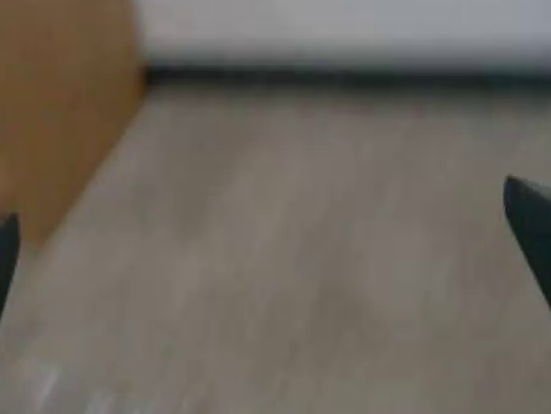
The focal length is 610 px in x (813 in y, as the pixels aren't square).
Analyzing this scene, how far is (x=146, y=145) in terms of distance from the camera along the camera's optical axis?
0.854 metres

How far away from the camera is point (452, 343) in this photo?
566 mm

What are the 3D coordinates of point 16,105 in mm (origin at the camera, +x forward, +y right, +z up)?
(667, -296, 86)

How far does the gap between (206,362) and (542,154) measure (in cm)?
42.0

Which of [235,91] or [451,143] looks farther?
[235,91]

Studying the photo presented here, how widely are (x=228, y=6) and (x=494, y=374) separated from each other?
1.733 ft

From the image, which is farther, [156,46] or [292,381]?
[156,46]

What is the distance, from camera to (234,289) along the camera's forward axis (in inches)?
25.31

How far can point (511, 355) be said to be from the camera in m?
0.548

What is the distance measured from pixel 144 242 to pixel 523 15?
0.507 metres

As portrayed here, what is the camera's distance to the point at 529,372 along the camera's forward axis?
0.536 metres

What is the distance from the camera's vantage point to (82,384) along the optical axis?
58.4 cm

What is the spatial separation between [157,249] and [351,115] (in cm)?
29.7

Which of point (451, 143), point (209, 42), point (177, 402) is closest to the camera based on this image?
point (177, 402)

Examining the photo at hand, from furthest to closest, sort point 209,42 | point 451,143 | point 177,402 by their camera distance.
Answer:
point 209,42
point 451,143
point 177,402

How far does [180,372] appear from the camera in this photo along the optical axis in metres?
0.581

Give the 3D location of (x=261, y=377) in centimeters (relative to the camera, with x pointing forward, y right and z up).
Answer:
(56.5, -1.4, -11.5)

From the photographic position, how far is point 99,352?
609 mm

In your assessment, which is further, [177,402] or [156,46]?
[156,46]

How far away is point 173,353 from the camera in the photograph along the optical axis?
0.596m

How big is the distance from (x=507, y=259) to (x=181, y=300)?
1.069ft

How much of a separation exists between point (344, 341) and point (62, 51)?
0.435 m

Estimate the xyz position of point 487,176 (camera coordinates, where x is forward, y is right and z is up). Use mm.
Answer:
(709, 234, 27)
